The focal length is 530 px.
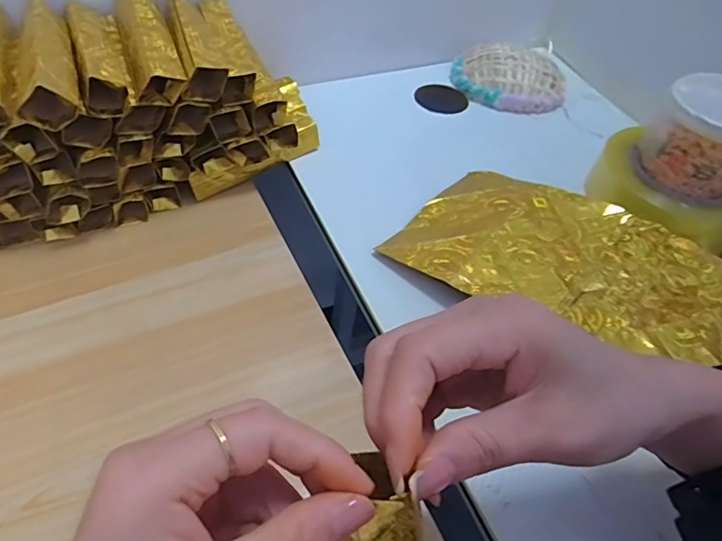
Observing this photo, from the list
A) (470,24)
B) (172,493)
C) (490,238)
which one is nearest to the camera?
(172,493)

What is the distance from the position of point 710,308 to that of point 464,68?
0.351m

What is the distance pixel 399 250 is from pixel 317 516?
28.8 centimetres

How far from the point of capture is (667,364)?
23.3cm

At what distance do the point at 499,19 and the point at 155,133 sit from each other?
528 millimetres

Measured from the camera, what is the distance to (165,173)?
0.435 m

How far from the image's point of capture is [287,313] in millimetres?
399

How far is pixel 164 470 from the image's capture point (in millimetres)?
139

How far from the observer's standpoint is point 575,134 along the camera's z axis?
0.592m

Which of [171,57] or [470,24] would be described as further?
[470,24]

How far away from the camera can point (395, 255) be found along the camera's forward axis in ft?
1.403

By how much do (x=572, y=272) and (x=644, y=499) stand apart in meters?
0.150

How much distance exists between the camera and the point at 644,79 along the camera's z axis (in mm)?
636

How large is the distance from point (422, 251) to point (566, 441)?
0.812ft

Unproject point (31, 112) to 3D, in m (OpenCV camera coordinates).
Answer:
(-0.225, -0.108, 0.332)

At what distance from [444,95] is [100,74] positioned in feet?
1.299

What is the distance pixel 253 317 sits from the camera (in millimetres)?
393

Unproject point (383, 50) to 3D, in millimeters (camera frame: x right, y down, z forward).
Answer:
(35, -378, 904)

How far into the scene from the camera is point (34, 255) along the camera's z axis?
401 mm

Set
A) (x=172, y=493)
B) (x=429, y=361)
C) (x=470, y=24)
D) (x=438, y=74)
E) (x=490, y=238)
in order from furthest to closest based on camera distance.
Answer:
(x=470, y=24)
(x=438, y=74)
(x=490, y=238)
(x=429, y=361)
(x=172, y=493)

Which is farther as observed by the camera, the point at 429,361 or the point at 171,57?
the point at 171,57

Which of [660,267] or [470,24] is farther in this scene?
[470,24]

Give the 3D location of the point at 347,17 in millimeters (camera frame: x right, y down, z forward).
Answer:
(-26, -435, 894)
